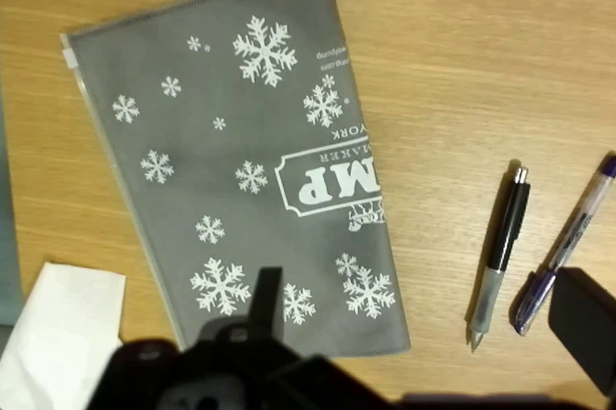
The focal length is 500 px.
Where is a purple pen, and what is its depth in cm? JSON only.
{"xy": [527, 308], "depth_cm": 36.6}
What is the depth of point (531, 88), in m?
0.32
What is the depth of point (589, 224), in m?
0.35
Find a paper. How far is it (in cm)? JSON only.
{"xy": [64, 342], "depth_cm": 39.7}
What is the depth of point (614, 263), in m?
0.36
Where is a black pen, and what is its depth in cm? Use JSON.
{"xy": [515, 209], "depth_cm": 33.7}
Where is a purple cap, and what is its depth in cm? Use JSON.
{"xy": [611, 166], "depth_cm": 33.4}
